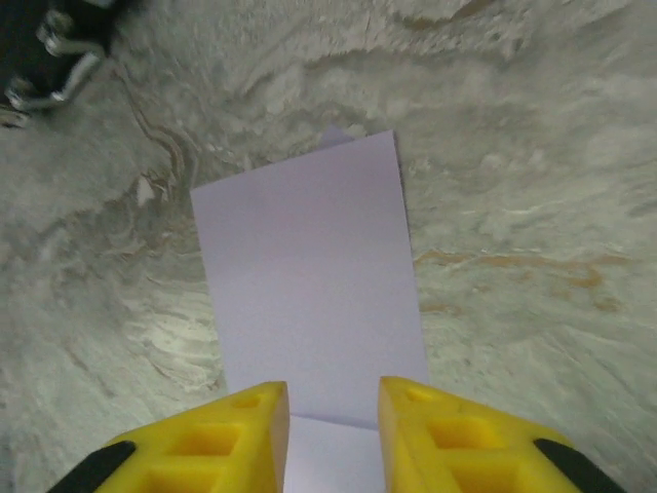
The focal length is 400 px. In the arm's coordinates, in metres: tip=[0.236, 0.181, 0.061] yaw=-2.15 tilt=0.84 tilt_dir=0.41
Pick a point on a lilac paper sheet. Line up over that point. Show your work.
Lilac paper sheet: at (304, 235)
Where the gripper would land: (433, 354)
Offset right in the image ≈ -0.055 m
Offset up in the image ≈ 0.039 m
Image right, in the arm's axes = (cos(yaw), sin(yaw)) = (cos(-2.15), sin(-2.15)) = (-0.547, -0.837)
Image up, in the arm's axes = (-sin(yaw), cos(yaw)) = (0.837, -0.547)
Move = offset right × image right + offset up × image up = -0.055 × (-0.547, -0.837) + 0.039 × (0.837, -0.547) = (0.063, 0.025) m
Target = tip + move = (0.236, 0.181) + (0.063, 0.025) = (0.299, 0.206) m
Distance to move = √(0.063² + 0.025²) = 0.068 m
Lined up already (within 0.02 m)? 0.068 ≥ 0.02, so no
